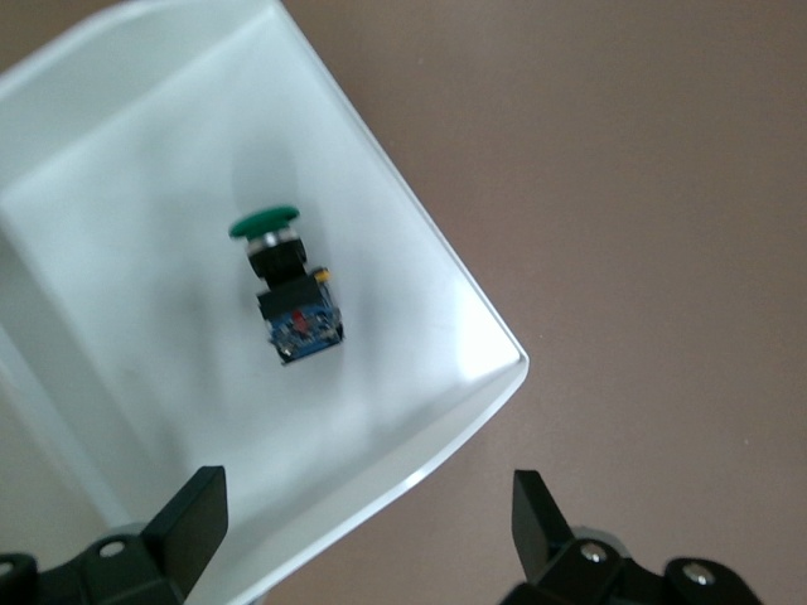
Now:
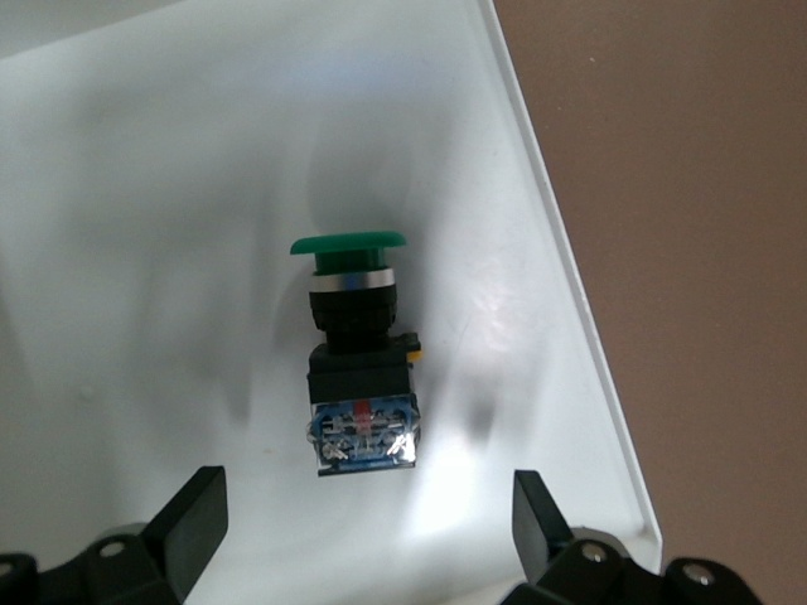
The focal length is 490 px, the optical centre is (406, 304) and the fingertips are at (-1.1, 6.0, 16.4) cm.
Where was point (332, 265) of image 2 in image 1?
[255, 234]
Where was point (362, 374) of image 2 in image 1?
[290, 294]
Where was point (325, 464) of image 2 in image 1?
[285, 357]
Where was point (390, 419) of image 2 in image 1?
[316, 317]
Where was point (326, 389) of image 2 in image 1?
[271, 309]
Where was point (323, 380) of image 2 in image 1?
[268, 305]
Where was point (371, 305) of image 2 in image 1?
[285, 252]
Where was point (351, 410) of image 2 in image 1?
[290, 318]
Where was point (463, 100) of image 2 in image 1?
[315, 114]
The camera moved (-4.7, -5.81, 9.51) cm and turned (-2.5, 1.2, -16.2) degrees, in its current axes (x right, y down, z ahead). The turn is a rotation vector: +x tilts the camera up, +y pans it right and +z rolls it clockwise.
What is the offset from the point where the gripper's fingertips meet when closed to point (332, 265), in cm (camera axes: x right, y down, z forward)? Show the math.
Same point in image 1: (255, 234)
Lens distortion: small
With the camera's turn undone = (255, 234) rotated by (2.5, -1.2, 16.2) degrees = (271, 170)
Parallax in y = 170 − 265 = -95 px
Pixels from centre = 170 − 304 = -134 px
Depth = (focal length × move down − pixels from centre × move ahead) ÷ parallax = (490 × (-5.81) − (-134) × 9.51) ÷ (-95) = (-2846.9 − (-1274.34)) ÷ (-95) = -1572.56 ÷ (-95) = 16.6 cm
Right of the camera = (x − centre x) × depth ÷ focal length = (332 − 406) × 16.6 ÷ 490 = -2.5 cm
Down from the camera = (y − centre y) × depth ÷ focal length = (265 − 304) × 16.6 ÷ 490 = -1.3 cm
Offset = (right, down, depth) − fingertips = (-2.5, -1.3, 16.6) − (-1.1, 6.0, 16.4) = (-1.4, -7.3, 0.2) cm
Between the fingers? no
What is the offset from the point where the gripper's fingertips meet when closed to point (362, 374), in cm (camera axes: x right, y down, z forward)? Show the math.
Same point in image 1: (290, 294)
Lens distortion: small
With the camera's turn undone = (290, 294) rotated by (2.5, -1.2, 16.2) degrees = (289, 239)
Parallax in y = 239 − 374 = -135 px
Pixels from centre = 239 − 304 = -65 px
Depth = (focal length × move down − pixels from centre × move ahead) ÷ parallax = (490 × (-5.81) − (-65) × 9.51) ÷ (-135) = (-2846.9 − (-618.15)) ÷ (-135) = -2228.75 ÷ (-135) = 16.5 cm
Right of the camera = (x − centre x) × depth ÷ focal length = (362 − 406) × 16.5 ÷ 490 = -1.5 cm
Down from the camera = (y − centre y) × depth ÷ focal length = (374 − 304) × 16.5 ÷ 490 = 2.4 cm
Offset = (right, down, depth) − fingertips = (-1.5, 2.4, 16.5) − (-1.1, 6.0, 16.4) = (-0.4, -3.6, 0.1) cm
Between the fingers? no
